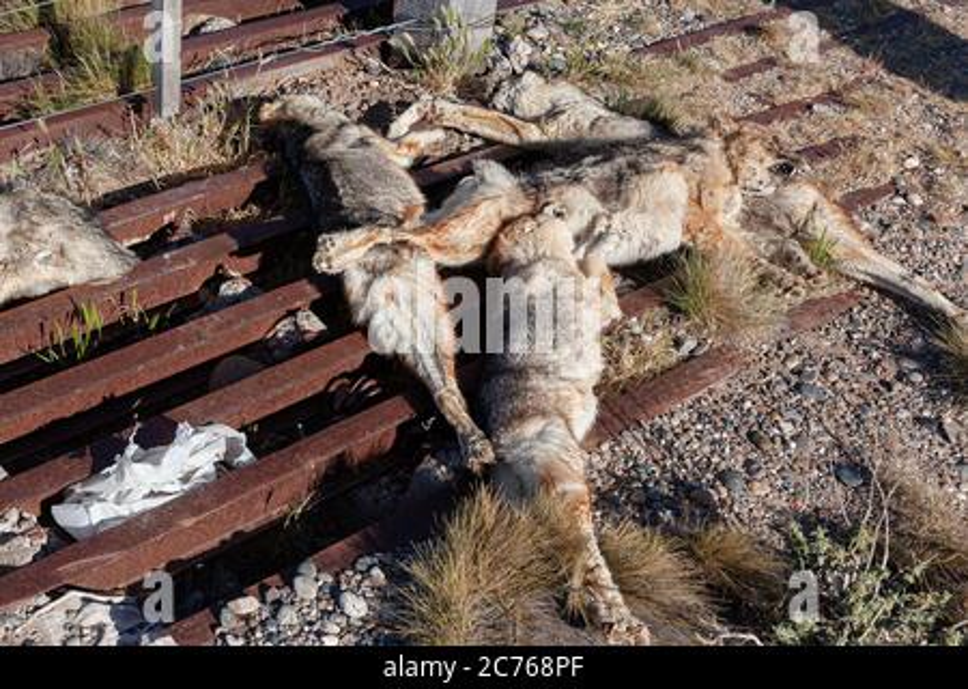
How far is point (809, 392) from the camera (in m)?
4.652
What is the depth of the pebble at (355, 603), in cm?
332.4
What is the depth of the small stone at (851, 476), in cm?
426.2
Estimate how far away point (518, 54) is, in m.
6.451
